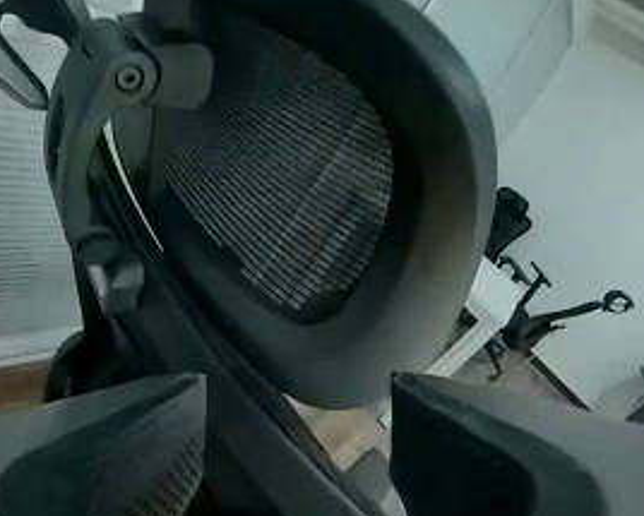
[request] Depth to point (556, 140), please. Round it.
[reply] Point (556, 140) sits 102 inches from the camera.
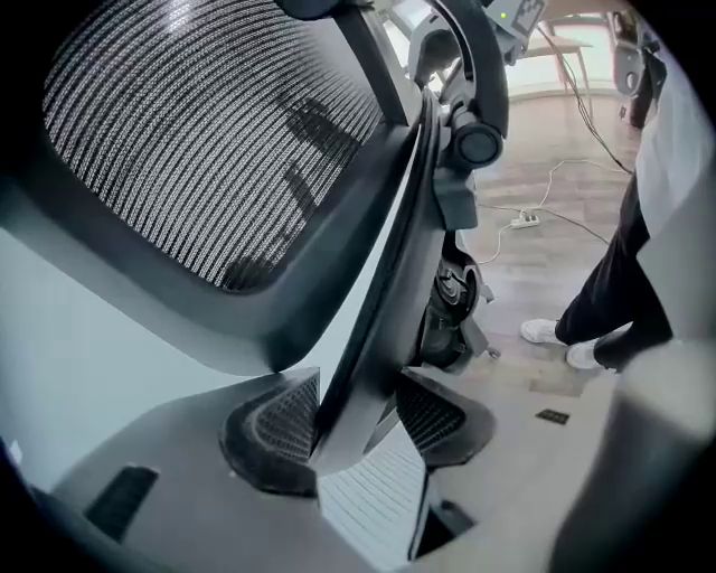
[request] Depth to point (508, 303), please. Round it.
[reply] Point (508, 303) sits 29 inches from the camera.
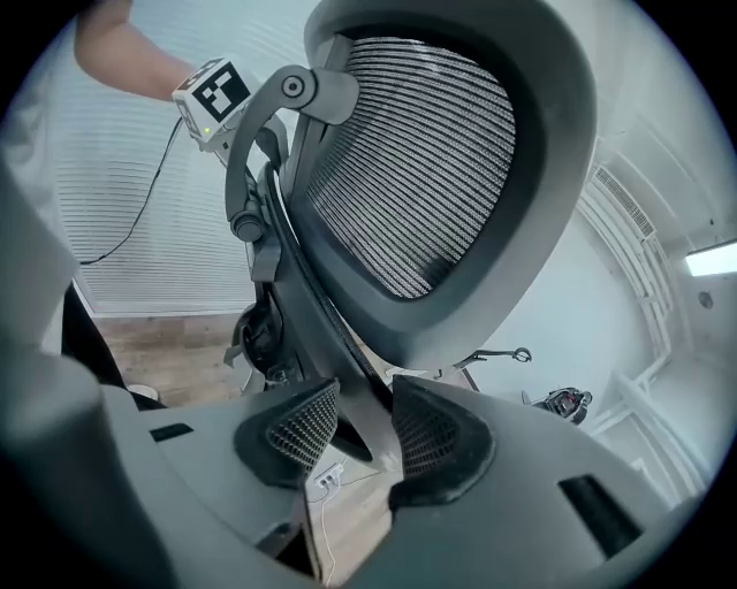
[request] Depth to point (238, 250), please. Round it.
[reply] Point (238, 250) sits 29 inches from the camera.
